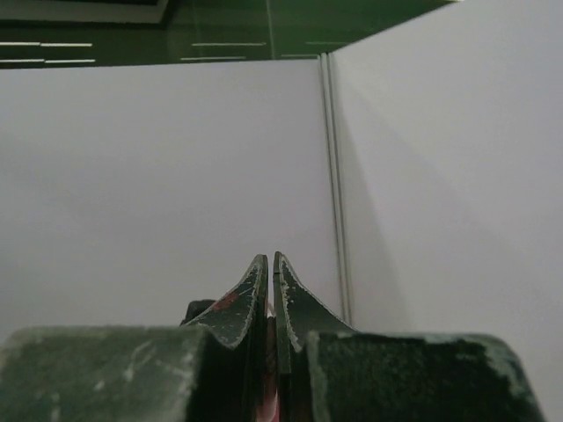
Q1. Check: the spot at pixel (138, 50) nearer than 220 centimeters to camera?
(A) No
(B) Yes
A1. (B)

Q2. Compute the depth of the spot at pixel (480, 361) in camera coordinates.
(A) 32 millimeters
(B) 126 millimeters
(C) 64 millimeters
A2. (A)

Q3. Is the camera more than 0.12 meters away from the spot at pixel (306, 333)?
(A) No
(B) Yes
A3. (A)

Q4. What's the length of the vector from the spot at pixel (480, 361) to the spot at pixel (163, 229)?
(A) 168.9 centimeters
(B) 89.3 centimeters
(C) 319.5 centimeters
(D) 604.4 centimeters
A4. (B)

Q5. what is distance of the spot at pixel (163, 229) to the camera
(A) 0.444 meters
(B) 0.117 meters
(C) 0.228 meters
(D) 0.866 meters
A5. (D)

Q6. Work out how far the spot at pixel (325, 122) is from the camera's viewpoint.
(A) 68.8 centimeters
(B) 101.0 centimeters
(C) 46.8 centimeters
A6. (B)

